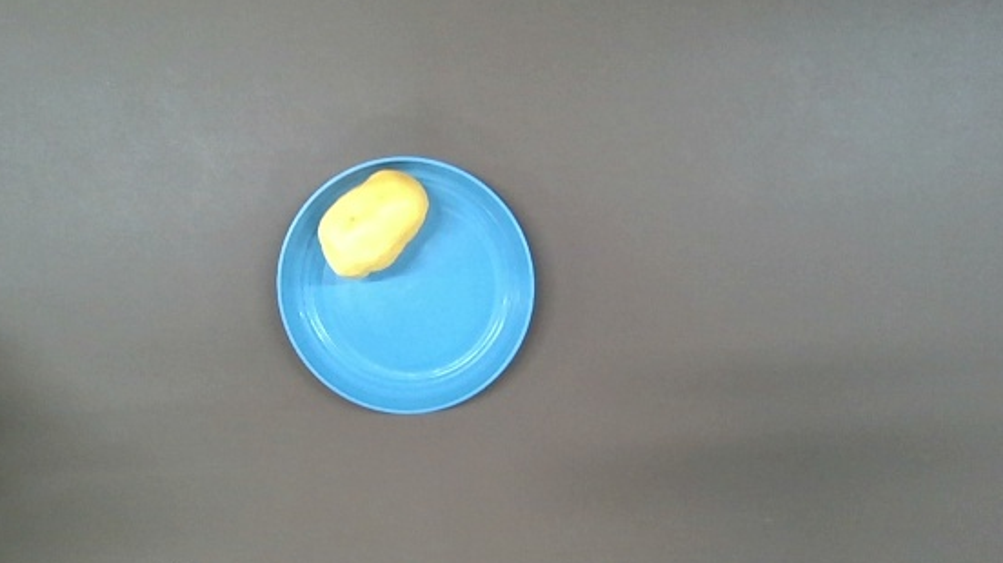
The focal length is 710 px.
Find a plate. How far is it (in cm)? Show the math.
Position in the image: (413, 336)
Endpoints: (277, 285), (533, 285)
Size in the image = 533 − 277 = 256 px
Real size ≈ 20.0 cm
Depth = focal length × real size ÷ size in the image = 710 × 20.0 ÷ 256 = 55.5 cm
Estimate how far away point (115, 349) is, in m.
0.579
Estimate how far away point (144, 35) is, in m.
0.547
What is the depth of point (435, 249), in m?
0.557
